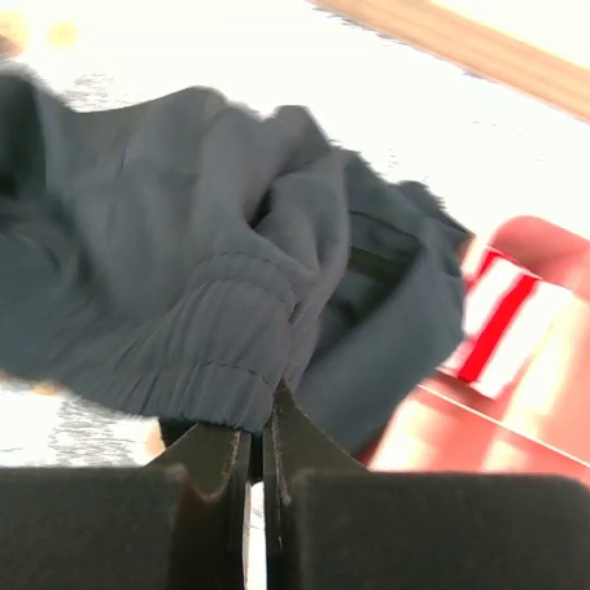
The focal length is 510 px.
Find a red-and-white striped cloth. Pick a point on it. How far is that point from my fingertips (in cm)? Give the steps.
Where the fingertips would meet: at (258, 382), depth ≈ 14.9 cm
Red-and-white striped cloth: at (512, 305), depth ≈ 29.8 cm
Forward = object depth − fingertip depth = 29.8 − 14.9 = 14.9 cm
Right of the fingertips ≈ 14.8 cm
Down from the fingertips ≈ -2.6 cm
Distance = √(forward² + right² + down²) = √(14.9² + 14.8² + (-2.6)²) = 21.2 cm
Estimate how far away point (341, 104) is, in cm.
36.5
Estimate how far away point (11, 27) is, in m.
0.370
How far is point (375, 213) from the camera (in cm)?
28.1
